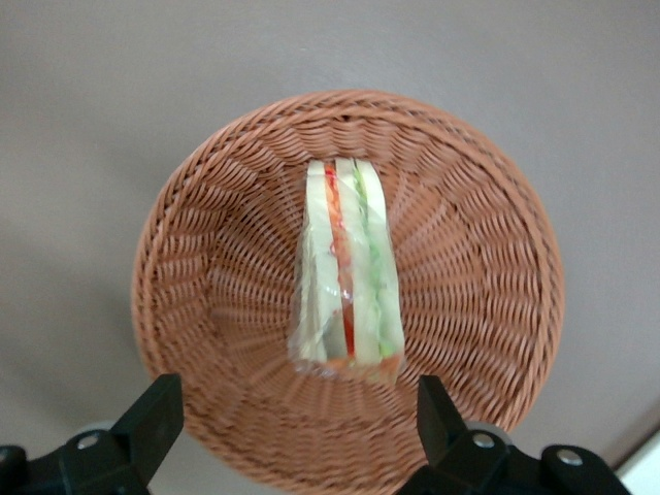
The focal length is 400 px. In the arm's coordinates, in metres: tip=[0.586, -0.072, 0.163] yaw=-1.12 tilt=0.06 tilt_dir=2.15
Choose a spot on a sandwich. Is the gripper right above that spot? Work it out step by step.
Sandwich: at (344, 271)
Going straight down, the gripper lands at: (314, 337)
Offset right in the picture ≈ 0.015 m
Offset up in the picture ≈ 0.032 m
Picture right, in the arm's axes = (cos(yaw), sin(yaw)) = (cos(-1.12), sin(-1.12)) = (0.436, -0.900)
Picture up, in the arm's axes = (-sin(yaw), cos(yaw)) = (0.900, 0.436)
Move = offset right × picture right + offset up × picture up = 0.015 × (0.436, -0.900) + 0.032 × (0.900, 0.436) = (0.035, 0.000) m
Goal = tip + move = (0.586, -0.072) + (0.035, 0.000) = (0.621, -0.072) m
Length of the move = √(0.035² + 0.000²) = 0.035 m
Lined up (within 0.02 m)? 0.035 ≥ 0.02, so no
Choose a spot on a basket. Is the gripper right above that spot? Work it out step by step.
Basket: at (205, 258)
Going straight down, the gripper lands at: (314, 337)
Offset right in the picture ≈ -0.096 m
Offset up in the picture ≈ 0.023 m
Picture right, in the arm's axes = (cos(yaw), sin(yaw)) = (cos(-1.12), sin(-1.12)) = (0.436, -0.900)
Picture up, in the arm's axes = (-sin(yaw), cos(yaw)) = (0.900, 0.436)
Move = offset right × picture right + offset up × picture up = -0.096 × (0.436, -0.900) + 0.023 × (0.900, 0.436) = (-0.021, 0.096) m
Goal = tip + move = (0.586, -0.072) + (-0.021, 0.096) = (0.565, 0.024) m
Length of the move = √((-0.021)² + 0.096²) = 0.098 m
Lined up (within 0.02 m)? 0.098 ≥ 0.02, so no
